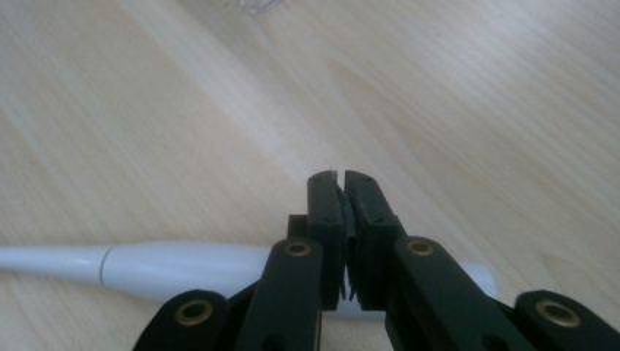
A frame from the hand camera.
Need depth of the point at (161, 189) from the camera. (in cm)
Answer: Looks like 15.2 cm.
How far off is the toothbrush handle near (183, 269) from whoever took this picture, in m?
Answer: That's 0.100 m.
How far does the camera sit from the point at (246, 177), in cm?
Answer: 15.6 cm, roughly.
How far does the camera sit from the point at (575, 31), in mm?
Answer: It's 205 mm away.
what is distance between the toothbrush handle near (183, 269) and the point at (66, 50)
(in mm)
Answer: The distance is about 156 mm.
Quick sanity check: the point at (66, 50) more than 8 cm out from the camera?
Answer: yep
